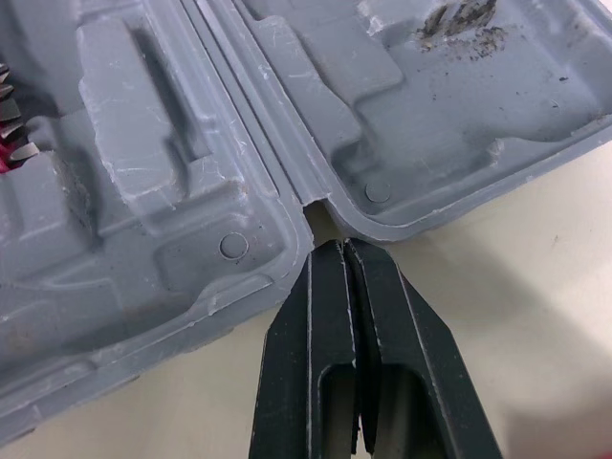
Can you tell me which is farther away, the spot at pixel (284, 329) or the spot at pixel (434, 243)?
That's the spot at pixel (434, 243).
camera to the spot at pixel (390, 143) distance pls
[metres]
Maybe 0.122 metres.
depth from camera for the spot at pixel (522, 419)
[metres]
Maybe 0.098 metres.
The spot at pixel (128, 179): less than 0.074 metres from camera? Yes or no?
No.
I need the actual distance from the spot at pixel (316, 195) to the spot at pixel (390, 143), not the on-screen one. [metres]
Roughly 0.038 metres in a straight line.
